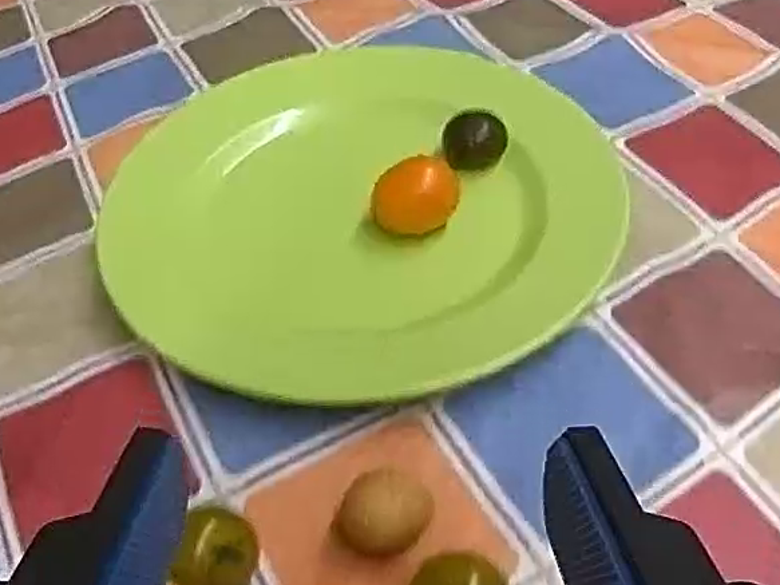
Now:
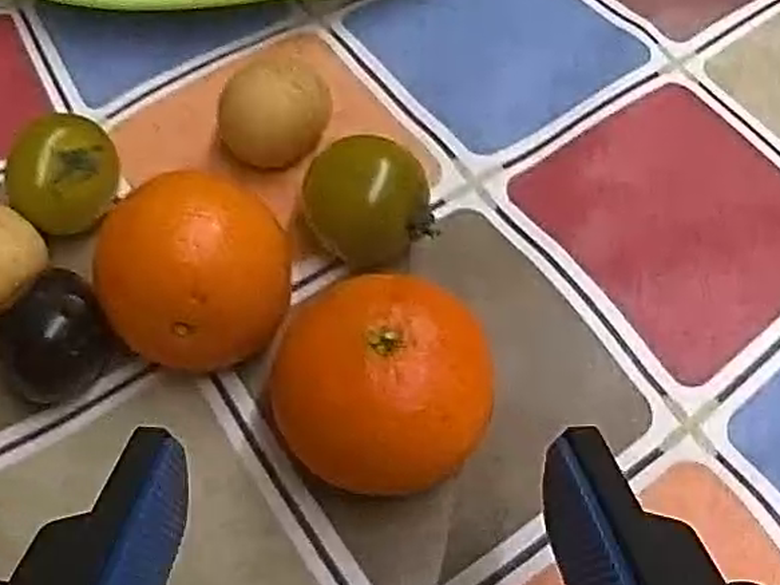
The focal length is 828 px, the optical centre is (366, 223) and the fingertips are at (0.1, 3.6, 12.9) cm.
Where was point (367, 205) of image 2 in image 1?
out of view
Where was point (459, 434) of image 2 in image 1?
out of view
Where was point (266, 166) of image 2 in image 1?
[377, 553]
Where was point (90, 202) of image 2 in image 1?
[235, 579]
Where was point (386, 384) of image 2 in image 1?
out of view
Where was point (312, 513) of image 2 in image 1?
out of view
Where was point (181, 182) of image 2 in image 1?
out of view
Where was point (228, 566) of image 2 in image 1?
out of view
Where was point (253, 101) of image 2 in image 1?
[371, 509]
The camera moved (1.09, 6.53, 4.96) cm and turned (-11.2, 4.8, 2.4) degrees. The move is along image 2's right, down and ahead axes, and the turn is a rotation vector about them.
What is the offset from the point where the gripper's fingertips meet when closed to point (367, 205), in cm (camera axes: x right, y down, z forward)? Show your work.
Same point in image 1: out of view, so can't triangulate
Estimated depth ≈ 17.1 cm
Right of the camera = (x - centre x) × depth / focal length = (367 - 366) × 17.1 / 828 = 0.0 cm
Down from the camera = (y - centre y) × depth / focal length = (205 - 223) × 17.1 / 828 = -0.4 cm
From the fingertips = (right, down, depth) - fingertips = (0.0, -0.4, 17.1) - (0.1, 3.6, 12.9) = (-0.1, -4.0, 4.2) cm
Between the fingers? no
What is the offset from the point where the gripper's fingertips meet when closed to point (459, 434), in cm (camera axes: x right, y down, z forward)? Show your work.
Same point in image 1: out of view, so can't triangulate
Estimated depth ≈ 13.8 cm
Right of the camera = (x - centre x) × depth / focal length = (459 - 366) × 13.8 / 828 = 1.6 cm
Down from the camera = (y - centre y) × depth / focal length = (434 - 223) × 13.8 / 828 = 3.5 cm
From the fingertips = (right, down, depth) - fingertips = (1.6, 3.5, 13.8) - (0.1, 3.6, 12.9) = (1.5, -0.1, 0.9) cm
Between the fingers? maybe
